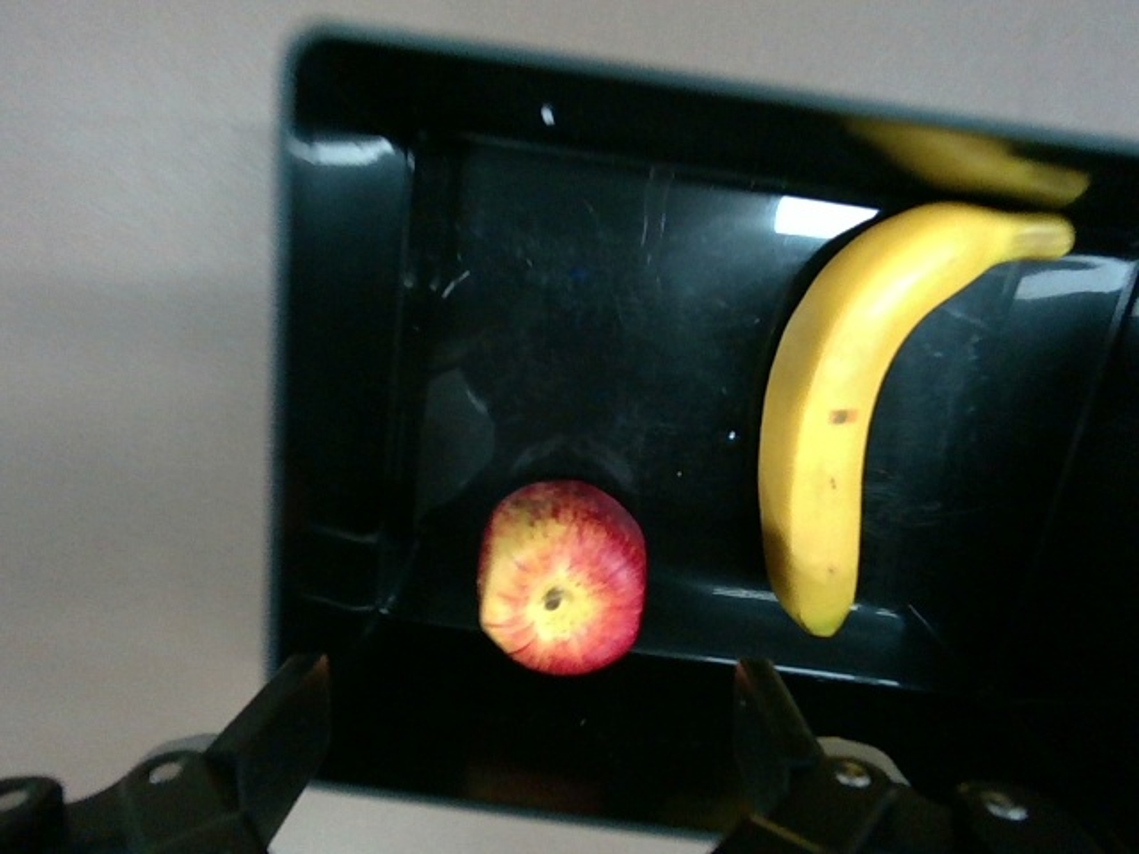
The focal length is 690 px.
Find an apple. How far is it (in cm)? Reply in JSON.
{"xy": [563, 568], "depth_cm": 25.0}
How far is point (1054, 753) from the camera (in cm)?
28.6
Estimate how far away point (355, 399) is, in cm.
26.1
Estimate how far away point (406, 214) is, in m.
0.282
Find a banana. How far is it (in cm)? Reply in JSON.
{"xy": [922, 253], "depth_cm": 24.6}
